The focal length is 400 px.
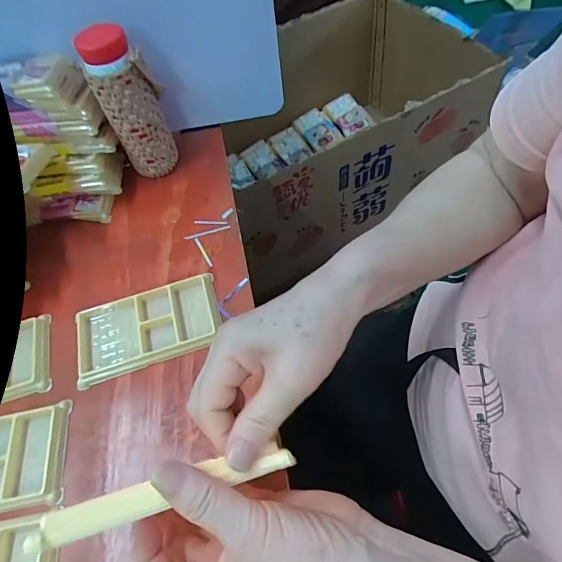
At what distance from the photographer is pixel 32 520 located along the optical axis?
0.992 feet

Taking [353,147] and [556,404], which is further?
[353,147]

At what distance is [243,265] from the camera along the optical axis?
1.378 feet

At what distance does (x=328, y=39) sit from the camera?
1.001 metres

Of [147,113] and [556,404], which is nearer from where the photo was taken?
[556,404]

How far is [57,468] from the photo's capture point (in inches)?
12.69

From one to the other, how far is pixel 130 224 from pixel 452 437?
0.386m

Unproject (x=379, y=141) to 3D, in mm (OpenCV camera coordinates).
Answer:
(169, -239, 685)

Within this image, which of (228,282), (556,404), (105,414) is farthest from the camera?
(228,282)

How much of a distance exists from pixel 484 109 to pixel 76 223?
740 millimetres

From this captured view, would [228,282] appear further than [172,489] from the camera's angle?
Yes

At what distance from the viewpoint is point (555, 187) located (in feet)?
0.728

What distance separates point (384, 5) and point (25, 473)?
3.634 feet

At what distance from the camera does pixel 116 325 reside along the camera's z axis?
1.295 ft

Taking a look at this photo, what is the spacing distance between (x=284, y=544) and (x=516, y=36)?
95.0 centimetres

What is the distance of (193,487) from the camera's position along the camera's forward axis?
0.206 metres

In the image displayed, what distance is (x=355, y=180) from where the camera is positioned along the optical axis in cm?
73.4

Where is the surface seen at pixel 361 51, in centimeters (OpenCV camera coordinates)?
(22.3, -63.6, 110.4)

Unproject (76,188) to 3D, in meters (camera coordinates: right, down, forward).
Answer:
(-0.229, -0.103, 0.445)

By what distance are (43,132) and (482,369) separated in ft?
1.594

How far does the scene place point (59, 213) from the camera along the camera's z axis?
463 mm

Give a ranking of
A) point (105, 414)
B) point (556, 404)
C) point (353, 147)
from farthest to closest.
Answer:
point (353, 147) → point (105, 414) → point (556, 404)

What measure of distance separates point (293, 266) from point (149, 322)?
508 millimetres
